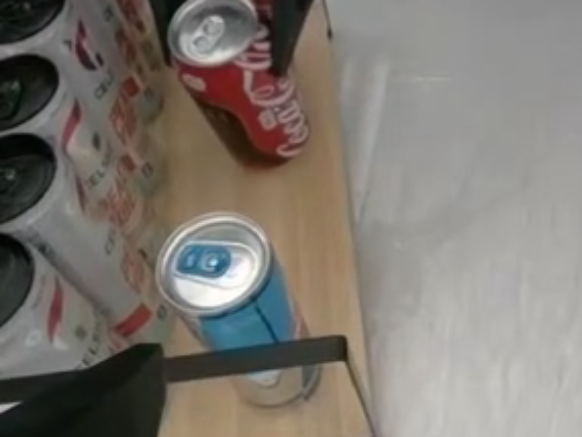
How far is point <570, 256> located from point <180, 340>?
A) 14 cm
B) 7 cm
C) 27 cm
D) 4 cm
C) 27 cm
Point <570, 256> closer than point <99, 174>?
A) Yes
B) No
B) No
Is point <368, 293> further away from the camera than point <25, 119>?
A) No
B) Yes
B) Yes
